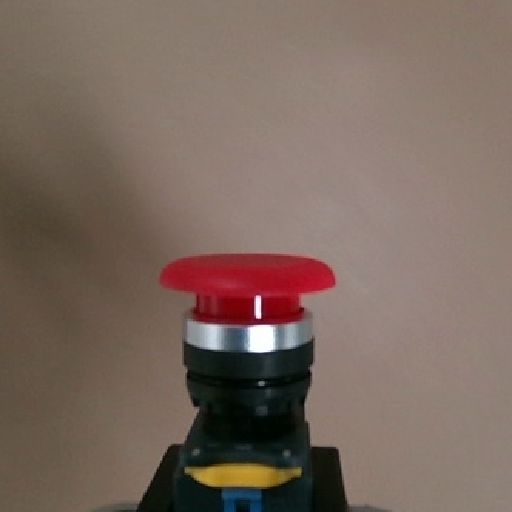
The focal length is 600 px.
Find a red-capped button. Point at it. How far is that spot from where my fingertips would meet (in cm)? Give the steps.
Where the fingertips would meet: at (256, 483), depth: about 16.4 cm
Red-capped button: at (238, 287), depth: about 13.2 cm
Ahead = object depth - fingertip depth = 13.2 - 16.4 = -3.2 cm
Right of the fingertips: about -0.2 cm
Down from the fingertips: about -5.5 cm
Total distance = sqrt(ahead^2 + right^2 + down^2) = sqrt((-3.2)^2 + (-0.2)^2 + (-5.5)^2) = 6.4 cm
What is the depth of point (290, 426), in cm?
13.4
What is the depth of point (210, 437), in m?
0.13
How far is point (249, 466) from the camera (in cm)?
12.3
